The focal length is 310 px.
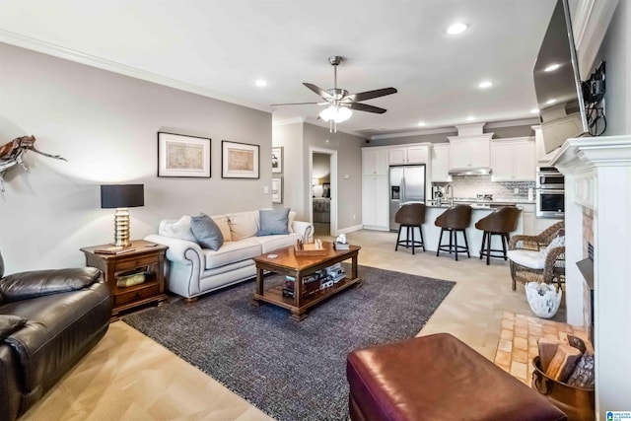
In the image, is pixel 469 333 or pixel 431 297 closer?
pixel 469 333

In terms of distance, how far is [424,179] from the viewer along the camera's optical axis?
23.8 ft

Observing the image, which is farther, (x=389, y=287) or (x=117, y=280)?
(x=389, y=287)

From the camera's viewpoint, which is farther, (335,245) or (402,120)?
(402,120)

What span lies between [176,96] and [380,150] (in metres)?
5.29

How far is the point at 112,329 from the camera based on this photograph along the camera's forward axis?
2.61 meters

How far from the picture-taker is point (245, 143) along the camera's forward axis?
4879mm

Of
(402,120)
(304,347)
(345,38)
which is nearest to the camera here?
(304,347)

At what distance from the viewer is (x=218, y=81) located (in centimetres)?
393

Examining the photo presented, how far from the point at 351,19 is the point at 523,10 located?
4.32 ft

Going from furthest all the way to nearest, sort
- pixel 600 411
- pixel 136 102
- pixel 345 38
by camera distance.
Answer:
pixel 136 102
pixel 345 38
pixel 600 411

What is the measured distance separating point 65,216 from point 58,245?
0.97ft

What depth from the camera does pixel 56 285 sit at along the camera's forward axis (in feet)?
7.09

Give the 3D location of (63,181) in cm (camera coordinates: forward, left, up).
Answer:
(304, 248, 28)

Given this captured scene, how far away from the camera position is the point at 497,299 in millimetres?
3262

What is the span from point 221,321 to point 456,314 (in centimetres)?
218

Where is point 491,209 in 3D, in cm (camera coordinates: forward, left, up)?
(486, -277, 2)

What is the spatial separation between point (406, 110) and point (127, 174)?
453cm

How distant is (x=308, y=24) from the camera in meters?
2.58

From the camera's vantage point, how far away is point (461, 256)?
5.14 metres

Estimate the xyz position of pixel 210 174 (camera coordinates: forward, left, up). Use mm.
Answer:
(4395, 1495, 519)

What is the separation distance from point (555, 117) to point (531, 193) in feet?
16.9

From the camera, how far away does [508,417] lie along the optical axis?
99cm
